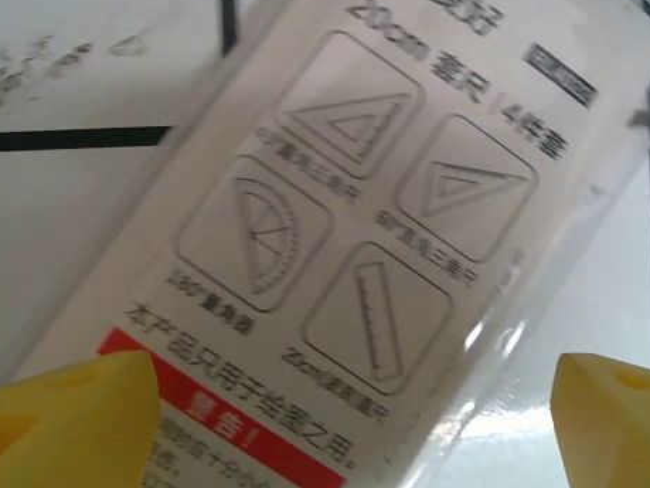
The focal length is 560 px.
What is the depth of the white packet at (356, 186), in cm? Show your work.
True size ≈ 8.9 cm
Edges: (208, 89), (542, 308)
Size in the image = √((542 − 208)² + (308 − 89)²) = 399 px
Distance from the camera = focal length × true size ÷ size in the image = 560 × 8.9 ÷ 399 = 12.5 cm
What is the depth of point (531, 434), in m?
0.127
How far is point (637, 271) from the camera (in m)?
0.132
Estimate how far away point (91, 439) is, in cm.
7.3
